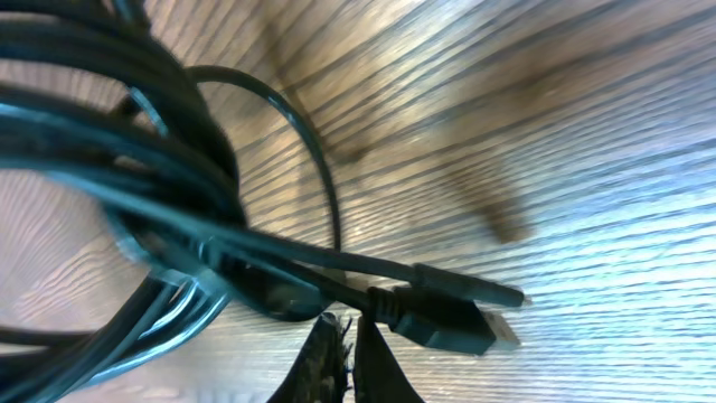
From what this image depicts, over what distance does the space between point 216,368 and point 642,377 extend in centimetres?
27.4

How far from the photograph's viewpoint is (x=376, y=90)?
12.2cm

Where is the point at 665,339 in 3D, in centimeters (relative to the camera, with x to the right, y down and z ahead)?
(9.4, 4.3, 10.9)

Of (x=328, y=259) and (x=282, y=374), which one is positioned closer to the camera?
(x=328, y=259)

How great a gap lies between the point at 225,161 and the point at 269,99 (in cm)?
6.0

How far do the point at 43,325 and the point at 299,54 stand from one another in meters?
0.659

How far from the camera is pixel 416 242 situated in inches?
5.49

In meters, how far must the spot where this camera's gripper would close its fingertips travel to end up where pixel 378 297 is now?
0.013

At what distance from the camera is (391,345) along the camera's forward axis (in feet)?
0.564

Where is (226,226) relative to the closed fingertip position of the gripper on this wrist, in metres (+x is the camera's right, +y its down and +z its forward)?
(-0.030, -0.028, -0.008)

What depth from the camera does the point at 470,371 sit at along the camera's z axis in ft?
0.504

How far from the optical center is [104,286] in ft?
1.093

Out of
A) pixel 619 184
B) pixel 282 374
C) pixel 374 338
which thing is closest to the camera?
pixel 374 338

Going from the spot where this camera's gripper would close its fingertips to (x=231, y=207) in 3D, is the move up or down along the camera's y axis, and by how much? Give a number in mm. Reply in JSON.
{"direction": "up", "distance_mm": 33}

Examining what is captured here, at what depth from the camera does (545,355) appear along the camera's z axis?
13.2 cm

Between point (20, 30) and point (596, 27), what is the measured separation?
0.121 metres

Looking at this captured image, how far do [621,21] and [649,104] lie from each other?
0.021 meters

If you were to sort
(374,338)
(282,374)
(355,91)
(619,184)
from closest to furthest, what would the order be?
(374,338) → (619,184) → (355,91) → (282,374)

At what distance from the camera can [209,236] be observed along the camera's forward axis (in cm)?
8.6

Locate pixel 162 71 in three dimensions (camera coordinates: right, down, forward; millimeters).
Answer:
(-42, -28, 79)

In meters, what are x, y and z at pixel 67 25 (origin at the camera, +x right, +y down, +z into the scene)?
(-0.056, -0.034, 0.070)

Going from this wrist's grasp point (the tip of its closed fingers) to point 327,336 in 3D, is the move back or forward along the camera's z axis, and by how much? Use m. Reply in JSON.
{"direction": "back", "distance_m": 0.017}

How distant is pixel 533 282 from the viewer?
123 mm

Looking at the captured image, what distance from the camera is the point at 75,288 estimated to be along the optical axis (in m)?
0.383

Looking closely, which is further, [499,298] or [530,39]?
[499,298]

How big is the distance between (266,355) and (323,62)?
19.1cm

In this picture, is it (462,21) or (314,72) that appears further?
(314,72)
